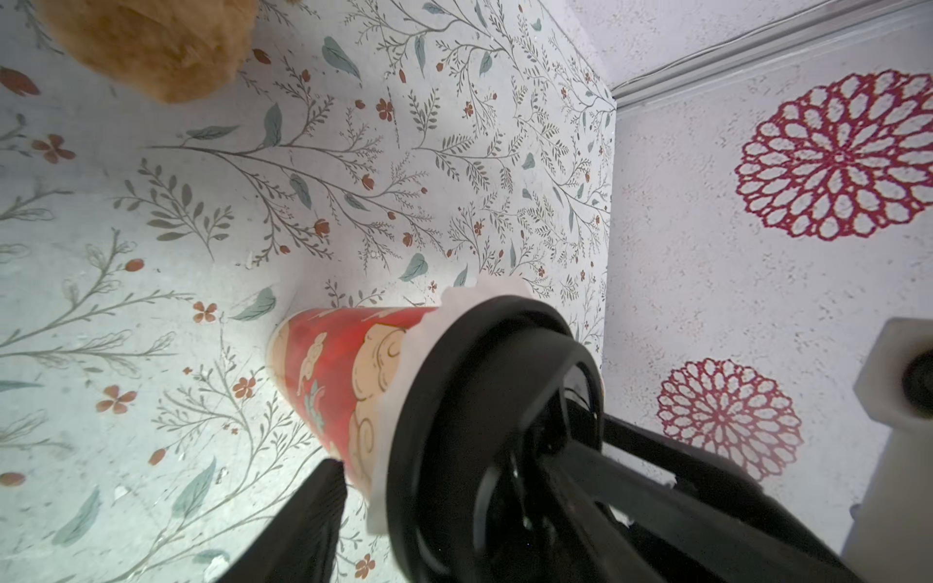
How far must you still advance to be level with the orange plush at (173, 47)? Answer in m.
Still 0.094 meters.

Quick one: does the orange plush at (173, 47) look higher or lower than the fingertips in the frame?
The orange plush at (173, 47) is higher in the frame.

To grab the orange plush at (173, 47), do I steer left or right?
Left for the orange plush at (173, 47).

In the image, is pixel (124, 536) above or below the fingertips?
In the image, pixel (124, 536) is below the fingertips.

